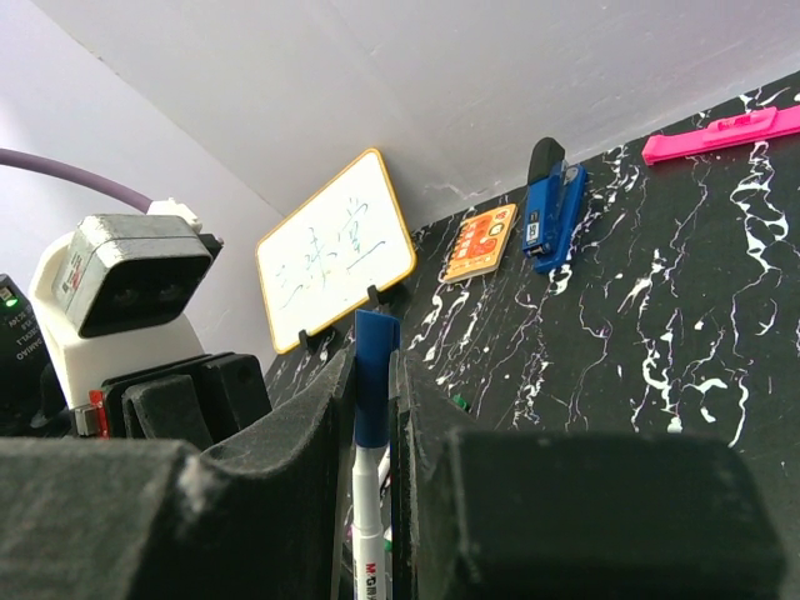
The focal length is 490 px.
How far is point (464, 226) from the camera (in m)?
0.640
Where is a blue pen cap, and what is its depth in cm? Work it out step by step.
Pixel: (376, 330)
Opposite edges: (377, 314), (377, 446)
Size in pixels = 446 - 314 = 132 px
Actual size ~ 4.1 cm
Distance = focal length * actual size / size in pixels = 490 * 4.1 / 132 = 15.2 cm
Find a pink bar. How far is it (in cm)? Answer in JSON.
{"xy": [756, 125], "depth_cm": 38.7}
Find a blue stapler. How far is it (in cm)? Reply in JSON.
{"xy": [556, 184], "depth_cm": 50.1}
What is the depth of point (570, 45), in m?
0.491
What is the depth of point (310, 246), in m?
0.769
